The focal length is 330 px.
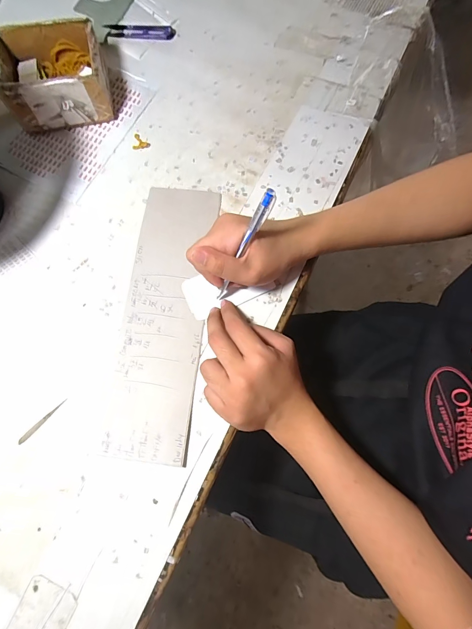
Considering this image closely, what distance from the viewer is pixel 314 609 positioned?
970 mm

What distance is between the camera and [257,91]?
1.543 ft

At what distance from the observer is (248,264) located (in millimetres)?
325

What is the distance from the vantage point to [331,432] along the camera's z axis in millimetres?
332

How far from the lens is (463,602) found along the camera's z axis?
241 millimetres

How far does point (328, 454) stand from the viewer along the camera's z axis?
31.9 centimetres

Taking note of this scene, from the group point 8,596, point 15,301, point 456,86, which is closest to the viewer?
point 8,596

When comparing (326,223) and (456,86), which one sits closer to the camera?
(326,223)

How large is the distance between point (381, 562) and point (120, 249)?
416mm

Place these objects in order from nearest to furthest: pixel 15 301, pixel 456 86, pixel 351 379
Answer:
pixel 15 301 < pixel 351 379 < pixel 456 86

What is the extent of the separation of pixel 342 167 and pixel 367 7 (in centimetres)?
28.5

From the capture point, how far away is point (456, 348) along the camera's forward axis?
305 mm

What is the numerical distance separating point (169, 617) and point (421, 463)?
1069 millimetres

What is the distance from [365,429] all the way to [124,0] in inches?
27.64

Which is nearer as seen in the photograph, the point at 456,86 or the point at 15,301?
the point at 15,301

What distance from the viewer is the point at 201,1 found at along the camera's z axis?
1.718 ft

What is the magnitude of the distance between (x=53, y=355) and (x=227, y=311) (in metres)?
0.200

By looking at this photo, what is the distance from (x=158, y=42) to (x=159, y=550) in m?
0.652

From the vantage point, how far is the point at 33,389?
1.148ft

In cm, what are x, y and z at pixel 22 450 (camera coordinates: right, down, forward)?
(-22.2, 14.1, 33.3)

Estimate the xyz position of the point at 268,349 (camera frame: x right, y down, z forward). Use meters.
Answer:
(0.031, 0.034, 0.318)

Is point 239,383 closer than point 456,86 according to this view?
Yes

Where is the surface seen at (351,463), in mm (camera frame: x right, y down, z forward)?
(111, 144, 315)
